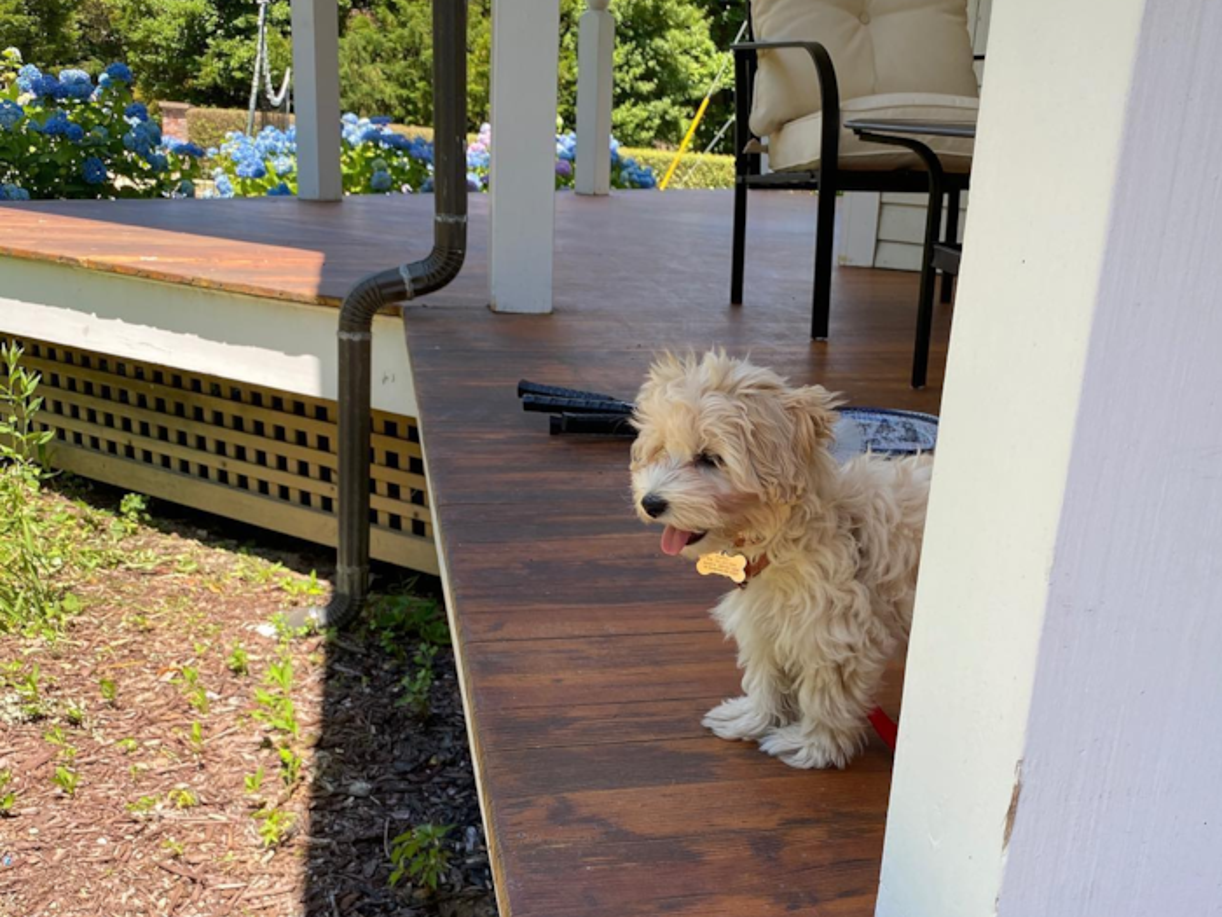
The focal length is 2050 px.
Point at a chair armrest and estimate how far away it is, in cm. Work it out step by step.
Location: (823, 91)
Edges: (777, 41), (835, 168)
Size in the image = √((835 - 777)² + (168 - 41)²) = 140 px
Physical size ≈ 27.4 cm
Distance from the camera = focal length × physical size / size in the image = 2050 × 27.4 / 140 = 401.2 cm
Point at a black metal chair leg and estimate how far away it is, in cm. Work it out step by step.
Location: (927, 276)
Edges: (919, 390), (934, 158)
Size in the image = √((934 - 919)² + (390 - 158)²) = 232 px
Physical size ≈ 44.3 cm
Distance from the camera = focal length × physical size / size in the image = 2050 × 44.3 / 232 = 391.4 cm
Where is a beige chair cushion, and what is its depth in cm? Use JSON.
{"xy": [856, 6], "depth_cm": 454.5}
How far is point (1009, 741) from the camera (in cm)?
207.3
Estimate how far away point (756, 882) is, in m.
2.423
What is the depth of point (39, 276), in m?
4.601
